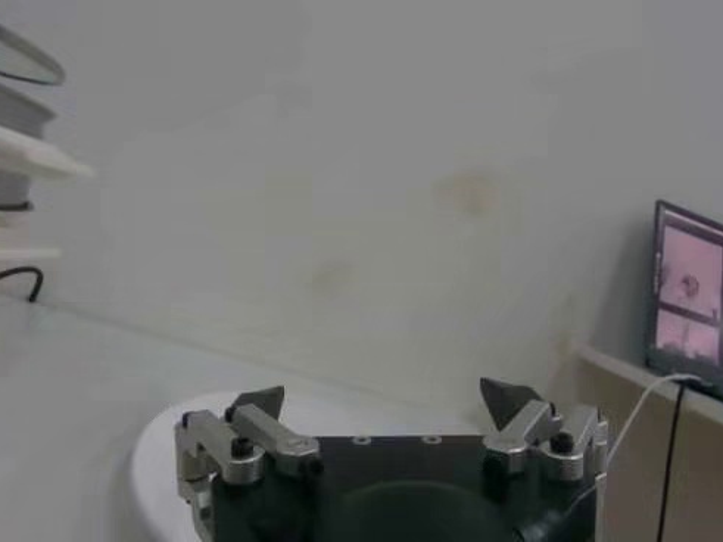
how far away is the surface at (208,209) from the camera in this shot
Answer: 65.3 cm
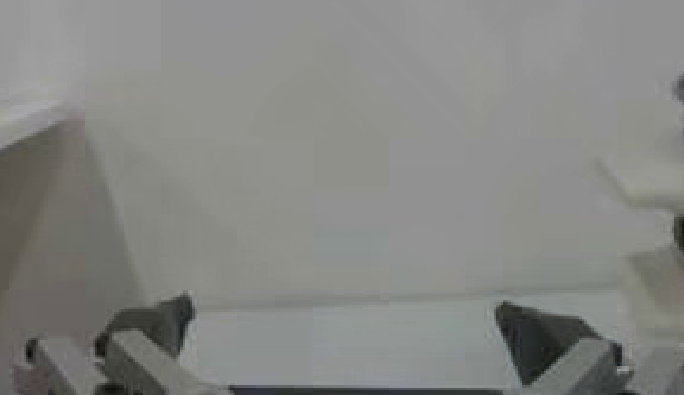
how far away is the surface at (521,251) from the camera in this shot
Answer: 69.6 cm
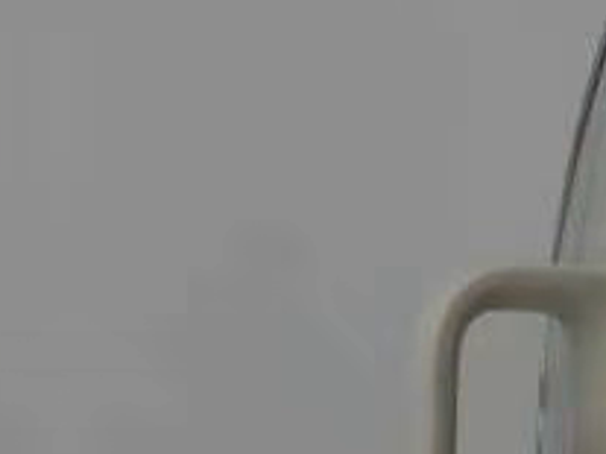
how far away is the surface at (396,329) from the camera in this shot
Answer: 49.8 cm
